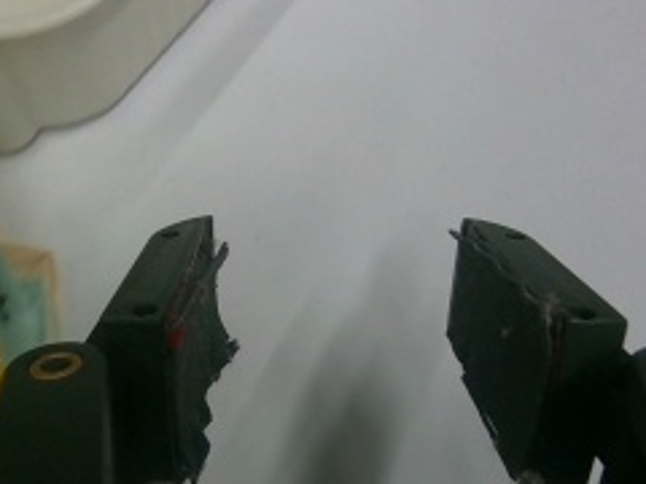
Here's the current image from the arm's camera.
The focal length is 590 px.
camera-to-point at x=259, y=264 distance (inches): 5.6
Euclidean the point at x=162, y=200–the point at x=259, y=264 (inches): 1.2
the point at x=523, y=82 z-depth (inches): 7.0
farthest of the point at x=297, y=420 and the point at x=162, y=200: point at x=162, y=200
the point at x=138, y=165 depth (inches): 6.0
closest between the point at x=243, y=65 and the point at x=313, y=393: point at x=313, y=393
